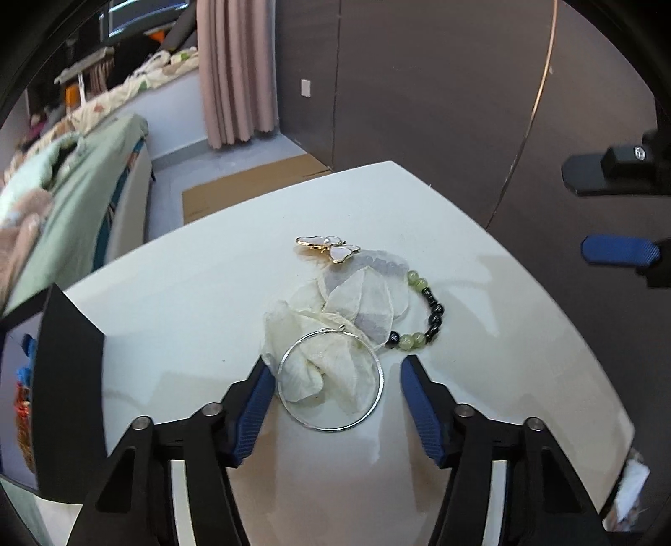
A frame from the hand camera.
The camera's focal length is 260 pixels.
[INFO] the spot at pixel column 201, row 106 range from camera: 1.035 m
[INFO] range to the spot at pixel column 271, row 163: 1.128 m
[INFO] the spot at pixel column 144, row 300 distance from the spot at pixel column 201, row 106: 1.526 m
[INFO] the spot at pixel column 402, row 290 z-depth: 0.150 m
